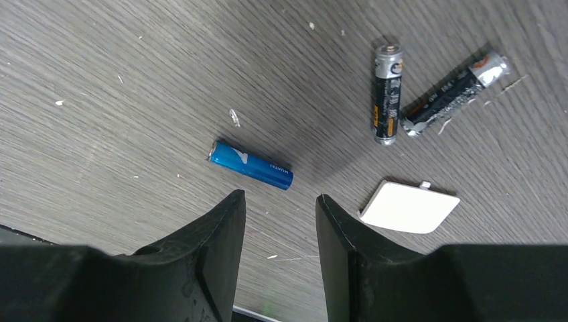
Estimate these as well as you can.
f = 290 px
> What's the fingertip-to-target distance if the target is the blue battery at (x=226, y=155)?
About 3.4 cm
